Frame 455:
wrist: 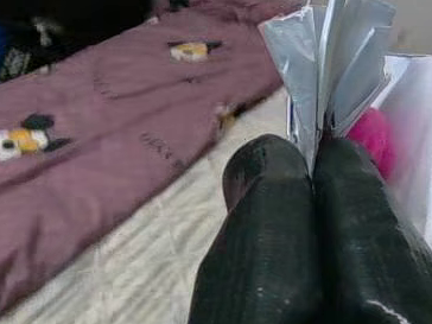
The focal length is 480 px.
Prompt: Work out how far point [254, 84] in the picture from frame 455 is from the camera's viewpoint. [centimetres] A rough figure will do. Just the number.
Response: 99

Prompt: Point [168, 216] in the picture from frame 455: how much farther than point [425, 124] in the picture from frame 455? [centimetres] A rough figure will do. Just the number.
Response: 58

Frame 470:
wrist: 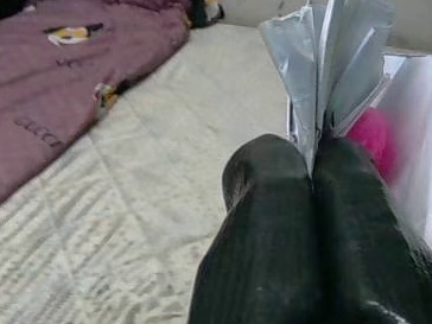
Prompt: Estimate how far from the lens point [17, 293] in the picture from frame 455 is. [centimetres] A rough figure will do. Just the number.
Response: 57

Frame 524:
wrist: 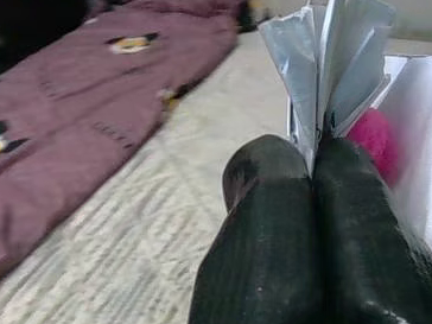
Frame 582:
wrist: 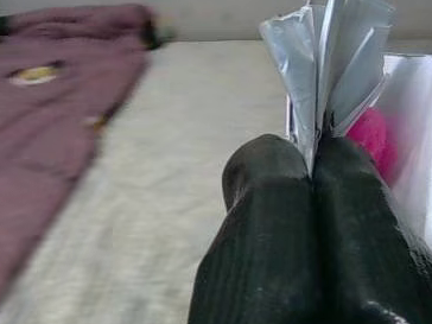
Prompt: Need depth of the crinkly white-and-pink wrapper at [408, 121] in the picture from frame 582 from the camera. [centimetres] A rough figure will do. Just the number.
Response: 11

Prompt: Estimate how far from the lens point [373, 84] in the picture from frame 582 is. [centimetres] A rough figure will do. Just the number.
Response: 11

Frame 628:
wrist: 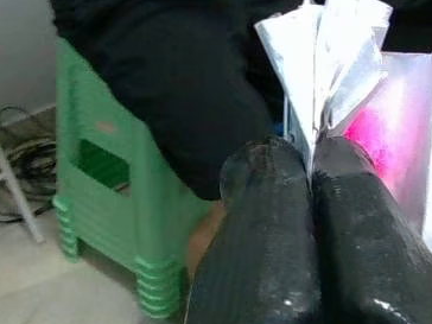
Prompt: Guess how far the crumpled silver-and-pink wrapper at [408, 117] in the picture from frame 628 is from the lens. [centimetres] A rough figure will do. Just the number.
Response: 11

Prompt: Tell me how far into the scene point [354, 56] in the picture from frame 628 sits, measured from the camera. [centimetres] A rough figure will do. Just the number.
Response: 10

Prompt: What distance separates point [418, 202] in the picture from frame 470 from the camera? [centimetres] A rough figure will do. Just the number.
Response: 11

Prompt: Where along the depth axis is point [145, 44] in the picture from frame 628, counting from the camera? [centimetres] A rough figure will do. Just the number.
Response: 64

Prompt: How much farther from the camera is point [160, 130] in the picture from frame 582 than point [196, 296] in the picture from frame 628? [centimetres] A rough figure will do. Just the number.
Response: 89

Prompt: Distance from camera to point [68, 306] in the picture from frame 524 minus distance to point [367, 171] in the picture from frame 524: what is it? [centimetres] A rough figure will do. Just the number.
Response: 52

